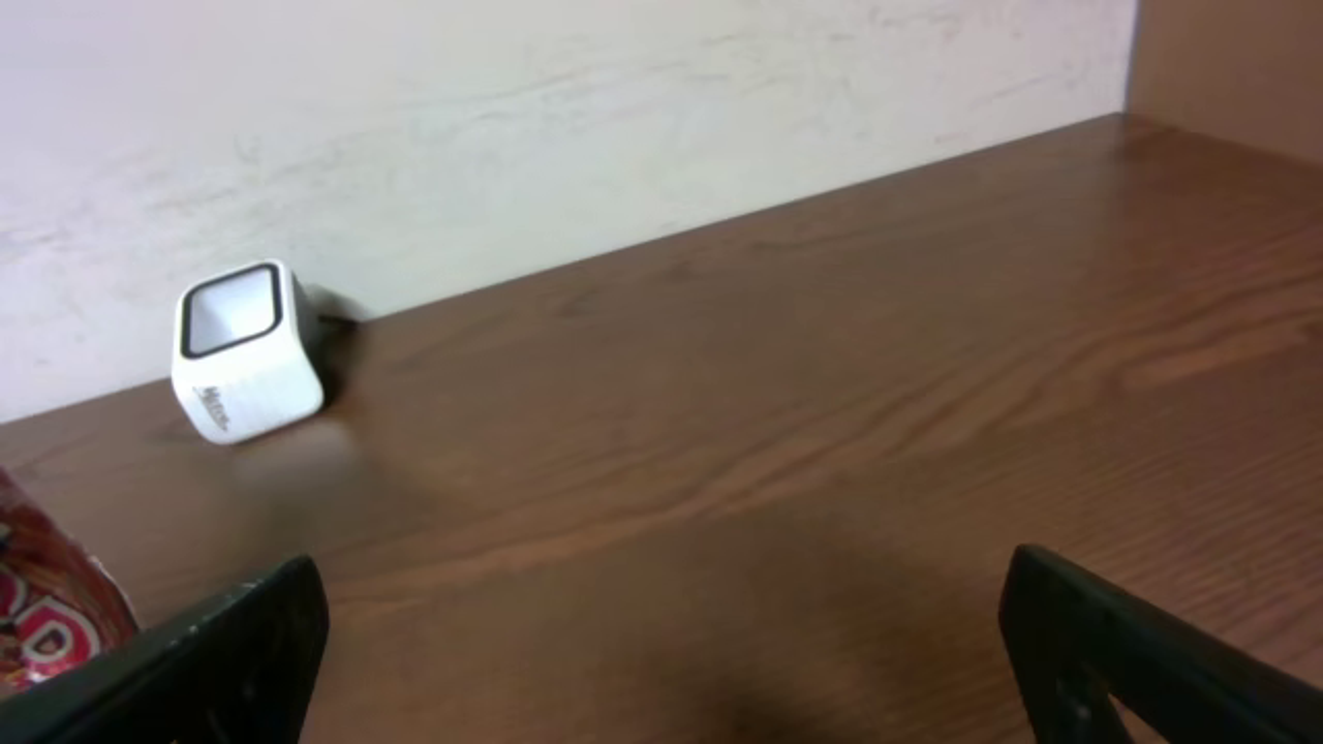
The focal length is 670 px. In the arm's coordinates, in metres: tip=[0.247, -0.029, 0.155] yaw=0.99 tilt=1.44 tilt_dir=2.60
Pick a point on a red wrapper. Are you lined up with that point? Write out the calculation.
Red wrapper: at (67, 616)
Going straight down, the gripper lands: below the image
Error right in the image ≈ -0.236 m
Error up in the image ≈ 0.089 m
Image right, in the arm's axes = (cos(yaw), sin(yaw)) = (cos(0.99), sin(0.99)) = (0.549, 0.836)
Image up, in the arm's axes = (-sin(yaw), cos(yaw)) = (-0.836, 0.549)
Move = error right · image right + error up · image up = -0.236 · (0.549, 0.836) + 0.089 · (-0.836, 0.549) = (-0.204, -0.148) m
New position = tip + move = (0.247, -0.029) + (-0.204, -0.148) = (0.043, -0.177) m
Distance to move = √((-0.204)² + (-0.148)²) = 0.252 m
Lined up (within 0.02 m)? 0.252 ≥ 0.02, so no
